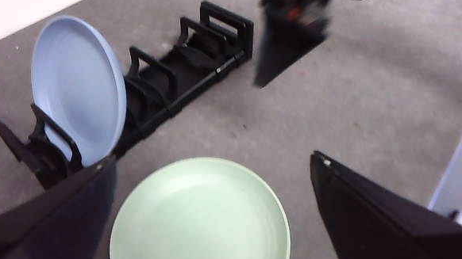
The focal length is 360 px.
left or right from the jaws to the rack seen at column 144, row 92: left
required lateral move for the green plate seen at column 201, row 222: left
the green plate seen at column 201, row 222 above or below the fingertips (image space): below
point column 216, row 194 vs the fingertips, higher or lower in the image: lower
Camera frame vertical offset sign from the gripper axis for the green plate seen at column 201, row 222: down
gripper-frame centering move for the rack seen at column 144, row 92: left: 9.7 cm and down: 10.4 cm
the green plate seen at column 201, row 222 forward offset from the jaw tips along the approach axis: 23.9 cm
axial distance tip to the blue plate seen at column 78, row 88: 35.3 cm
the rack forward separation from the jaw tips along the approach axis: 35.7 cm
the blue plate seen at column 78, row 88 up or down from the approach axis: down
